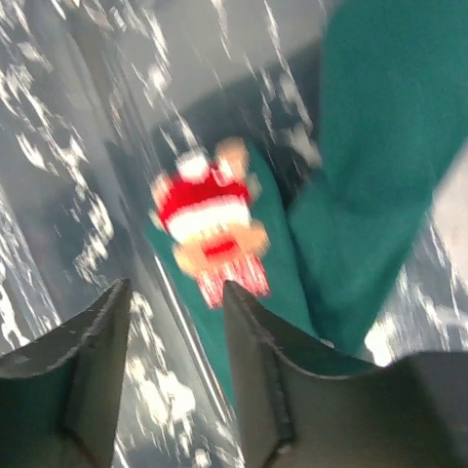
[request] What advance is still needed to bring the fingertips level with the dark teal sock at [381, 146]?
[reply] Approx. 6.2 centimetres
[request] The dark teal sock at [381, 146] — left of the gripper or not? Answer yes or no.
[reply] No
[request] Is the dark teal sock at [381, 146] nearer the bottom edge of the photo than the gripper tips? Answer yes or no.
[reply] No
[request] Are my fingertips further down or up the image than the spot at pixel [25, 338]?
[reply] Up
